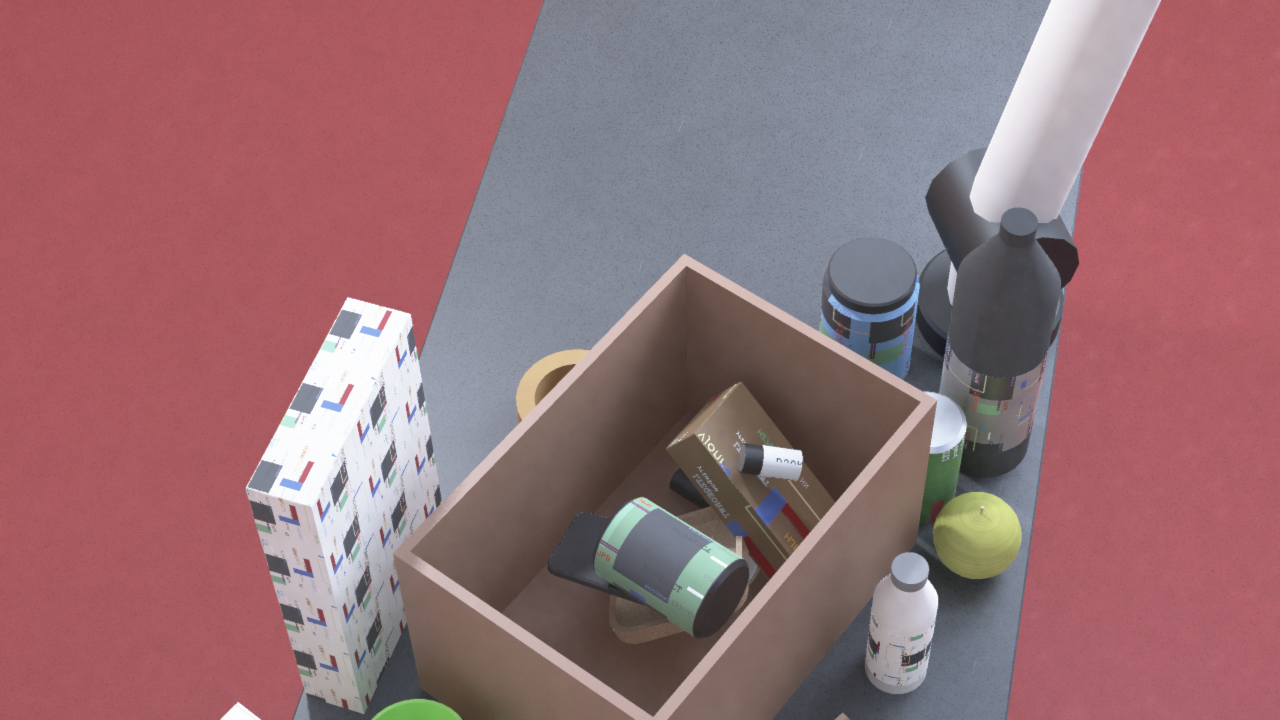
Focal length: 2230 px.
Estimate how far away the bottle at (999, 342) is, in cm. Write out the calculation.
Physical size ≈ 8.6 cm
Opposite edges: (948, 332), (1047, 352)
Apparent size = √((1047 - 948)² + (352 - 332)²) = 101 px
Distance = focal length × physical size / apparent size = 2230 × 8.6 / 101 = 189.9 cm
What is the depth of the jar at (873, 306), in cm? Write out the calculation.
Physical size ≈ 8.5 cm
Opposite edges: (821, 300), (915, 312)
Apparent size = √((915 - 821)² + (312 - 300)²) = 95 px
Distance = focal length × physical size / apparent size = 2230 × 8.5 / 95 = 199.5 cm
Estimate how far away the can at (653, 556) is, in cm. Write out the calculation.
Physical size ≈ 12.4 cm
Opposite edges: (604, 526), (735, 607)
Apparent size = √((735 - 604)² + (607 - 526)²) = 154 px
Distance = focal length × physical size / apparent size = 2230 × 12.4 / 154 = 179.6 cm
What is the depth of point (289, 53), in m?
3.65
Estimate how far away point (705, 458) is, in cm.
188.8
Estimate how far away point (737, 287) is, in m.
1.90
